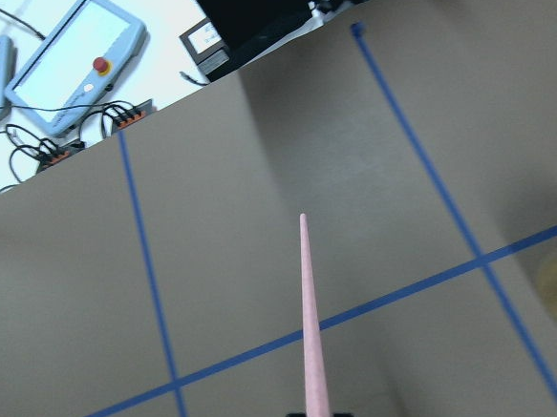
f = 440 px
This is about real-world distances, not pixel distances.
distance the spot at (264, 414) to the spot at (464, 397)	228 millimetres
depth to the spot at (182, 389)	562 millimetres
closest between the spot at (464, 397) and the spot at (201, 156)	The spot at (464, 397)
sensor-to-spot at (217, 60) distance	783 millimetres
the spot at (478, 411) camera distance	454 millimetres
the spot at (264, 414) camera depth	534 millimetres
